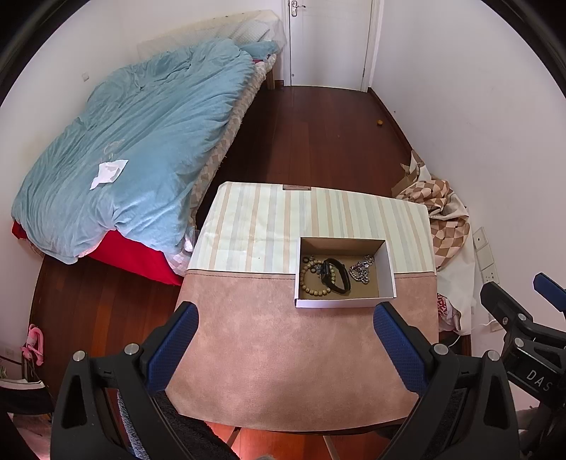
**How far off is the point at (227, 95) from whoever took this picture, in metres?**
0.700 m

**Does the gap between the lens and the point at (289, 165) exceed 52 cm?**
yep

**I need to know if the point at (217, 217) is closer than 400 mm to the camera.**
nope

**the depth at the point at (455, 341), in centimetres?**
64.7 cm

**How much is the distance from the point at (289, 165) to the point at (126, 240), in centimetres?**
100.9 cm

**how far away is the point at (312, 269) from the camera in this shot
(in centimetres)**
44.6 cm

